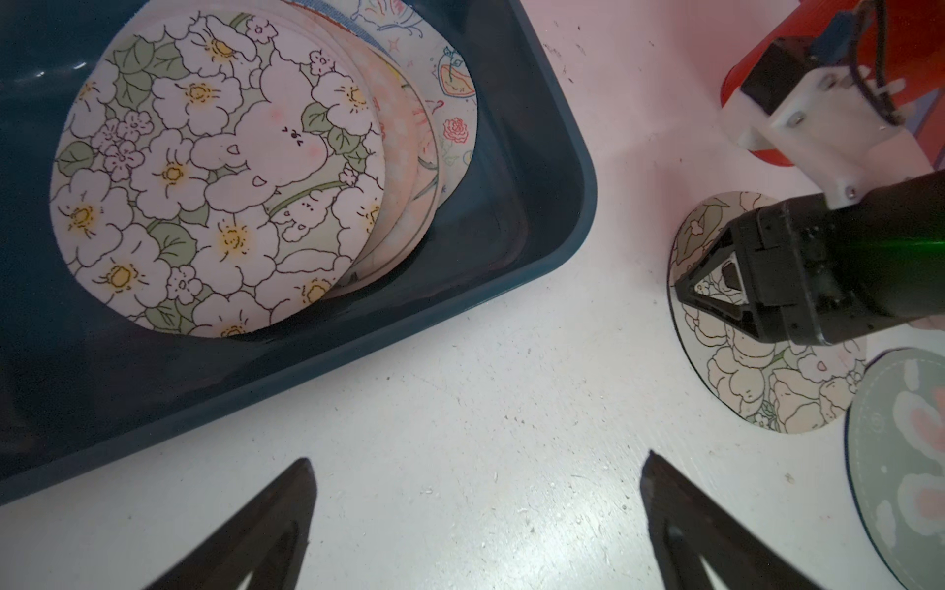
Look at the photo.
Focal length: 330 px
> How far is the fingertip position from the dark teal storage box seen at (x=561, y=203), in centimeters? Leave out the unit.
14.8
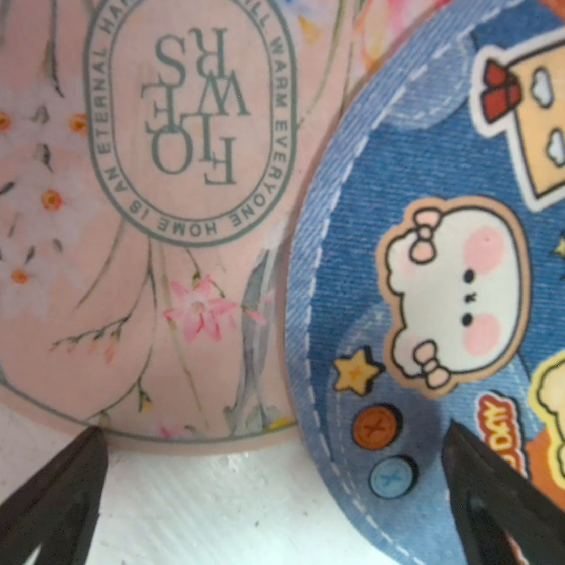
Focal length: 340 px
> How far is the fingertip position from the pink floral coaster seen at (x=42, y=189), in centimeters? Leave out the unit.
8.8
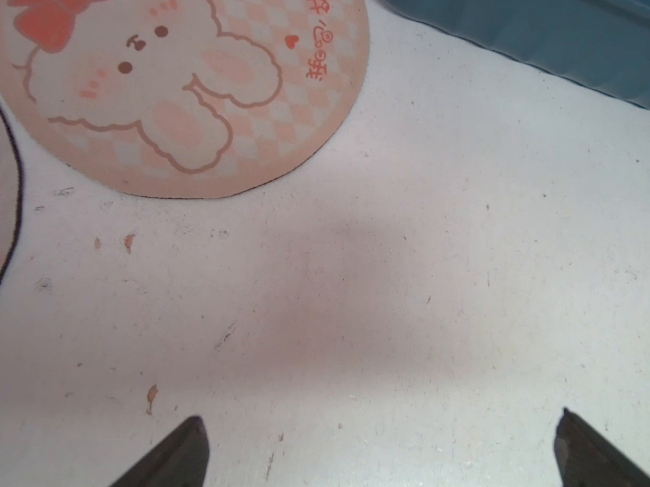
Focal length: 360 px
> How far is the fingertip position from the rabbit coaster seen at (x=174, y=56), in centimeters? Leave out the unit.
18.6
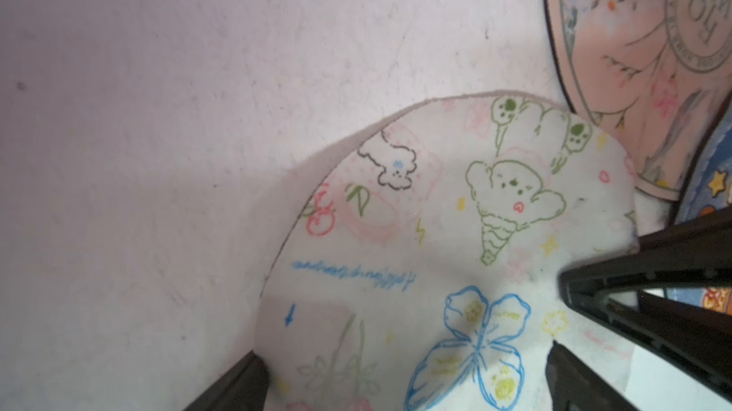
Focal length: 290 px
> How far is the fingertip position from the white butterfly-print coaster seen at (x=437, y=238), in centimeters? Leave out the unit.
4.1
